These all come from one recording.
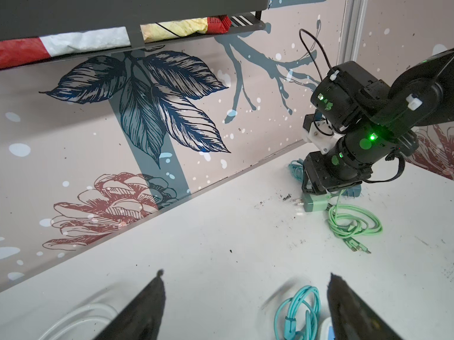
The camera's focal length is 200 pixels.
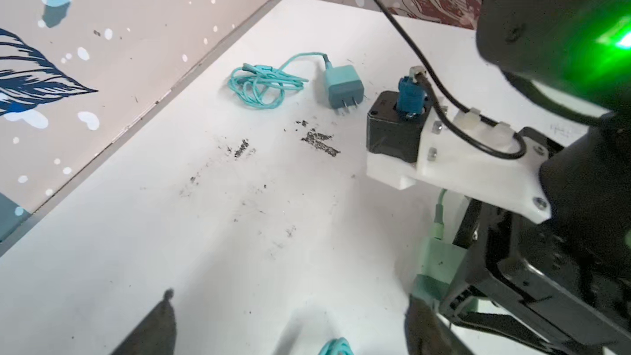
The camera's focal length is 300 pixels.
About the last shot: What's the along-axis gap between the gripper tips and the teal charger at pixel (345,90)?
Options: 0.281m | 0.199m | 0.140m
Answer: 0.281m
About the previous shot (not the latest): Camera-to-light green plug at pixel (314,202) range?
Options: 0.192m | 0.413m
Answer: 0.413m
